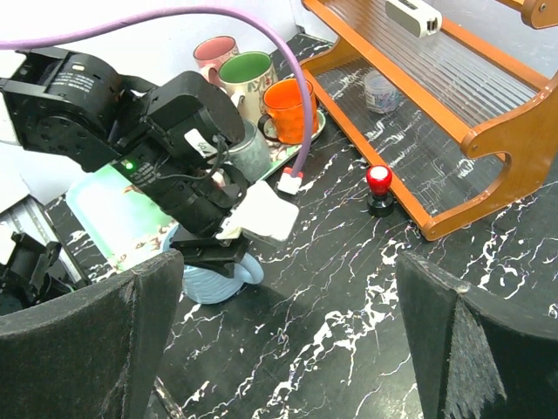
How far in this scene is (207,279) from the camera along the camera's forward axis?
48.8 cm

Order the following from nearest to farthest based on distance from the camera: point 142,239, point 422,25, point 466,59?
point 466,59 < point 422,25 < point 142,239

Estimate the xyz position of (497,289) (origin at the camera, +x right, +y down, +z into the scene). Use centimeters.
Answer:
(26.8, 9.8, 44.2)

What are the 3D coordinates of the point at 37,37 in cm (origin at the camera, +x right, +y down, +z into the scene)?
(-41.1, -29.3, 67.4)

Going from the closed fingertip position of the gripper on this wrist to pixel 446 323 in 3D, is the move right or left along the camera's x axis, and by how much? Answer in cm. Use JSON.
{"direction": "right", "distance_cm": 4.0}

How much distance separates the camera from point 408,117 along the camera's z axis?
26.37 inches

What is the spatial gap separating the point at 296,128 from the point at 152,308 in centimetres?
56.4

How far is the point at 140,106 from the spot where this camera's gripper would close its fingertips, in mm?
230

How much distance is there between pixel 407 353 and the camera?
0.426 m

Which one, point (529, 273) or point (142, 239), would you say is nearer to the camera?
point (529, 273)

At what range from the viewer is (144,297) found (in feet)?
0.384

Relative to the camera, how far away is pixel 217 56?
72.7cm

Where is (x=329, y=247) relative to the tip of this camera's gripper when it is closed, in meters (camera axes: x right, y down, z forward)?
(0.069, 0.036, 0.392)

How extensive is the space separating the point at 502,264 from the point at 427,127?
283 millimetres

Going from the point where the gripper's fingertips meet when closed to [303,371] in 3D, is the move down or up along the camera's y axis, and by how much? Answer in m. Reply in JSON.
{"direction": "down", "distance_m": 0.173}

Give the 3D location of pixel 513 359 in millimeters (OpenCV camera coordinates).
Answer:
(41, 26, 63)

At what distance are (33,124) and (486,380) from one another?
330 mm

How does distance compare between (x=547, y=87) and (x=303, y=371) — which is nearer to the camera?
(x=547, y=87)

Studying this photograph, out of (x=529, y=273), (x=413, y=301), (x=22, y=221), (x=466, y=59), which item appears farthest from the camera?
(x=22, y=221)

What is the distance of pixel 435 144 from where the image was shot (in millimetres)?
613

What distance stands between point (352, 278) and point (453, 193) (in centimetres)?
20.4

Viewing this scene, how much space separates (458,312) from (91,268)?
0.651 metres

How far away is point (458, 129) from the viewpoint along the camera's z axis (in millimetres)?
403

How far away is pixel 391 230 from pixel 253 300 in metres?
0.219

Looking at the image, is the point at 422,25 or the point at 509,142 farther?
the point at 422,25

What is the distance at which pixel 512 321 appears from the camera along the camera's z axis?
0.236ft

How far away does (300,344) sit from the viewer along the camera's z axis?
0.466m
